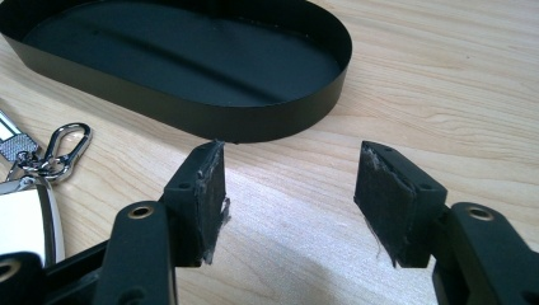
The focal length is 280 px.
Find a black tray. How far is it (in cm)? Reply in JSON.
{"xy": [225, 66], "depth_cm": 22.2}
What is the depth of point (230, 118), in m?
0.16
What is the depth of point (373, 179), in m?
0.09
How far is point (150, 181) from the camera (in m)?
0.15
